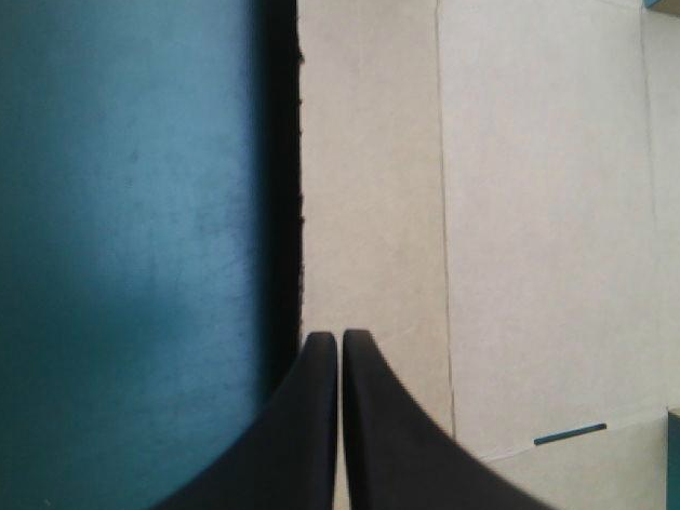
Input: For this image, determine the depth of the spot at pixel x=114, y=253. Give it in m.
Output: Roughly 0.21 m.
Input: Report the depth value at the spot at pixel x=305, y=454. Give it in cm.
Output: It's 7 cm away.
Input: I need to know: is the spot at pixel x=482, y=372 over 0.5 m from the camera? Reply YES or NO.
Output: NO
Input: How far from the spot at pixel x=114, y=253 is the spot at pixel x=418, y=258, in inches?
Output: Close to 6 in.
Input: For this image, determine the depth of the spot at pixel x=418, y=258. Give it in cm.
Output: I'd estimate 27 cm.
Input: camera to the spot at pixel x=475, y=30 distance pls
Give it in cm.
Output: 29 cm.
